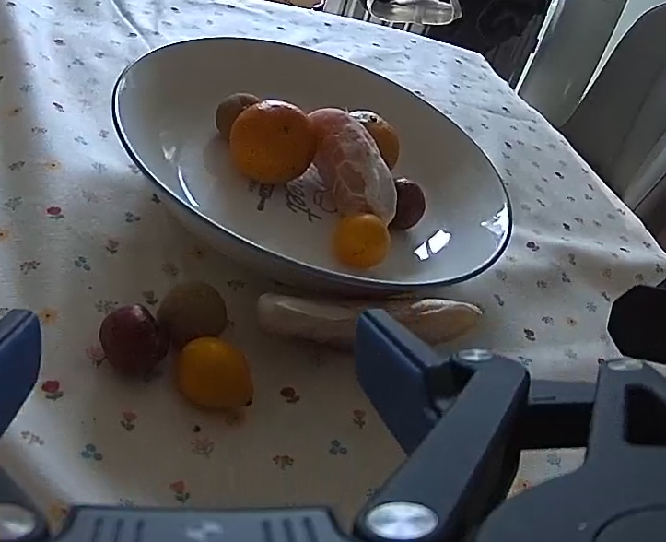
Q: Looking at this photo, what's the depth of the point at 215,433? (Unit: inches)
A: Approx. 9.4 in
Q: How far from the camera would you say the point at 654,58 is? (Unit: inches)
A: Approx. 47.1 in
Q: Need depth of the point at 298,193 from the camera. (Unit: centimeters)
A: Approx. 35.5 cm
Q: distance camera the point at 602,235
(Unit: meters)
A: Approx. 0.451 m
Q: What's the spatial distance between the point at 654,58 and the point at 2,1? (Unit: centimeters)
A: Approx. 120.1 cm
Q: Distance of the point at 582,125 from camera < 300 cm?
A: Yes
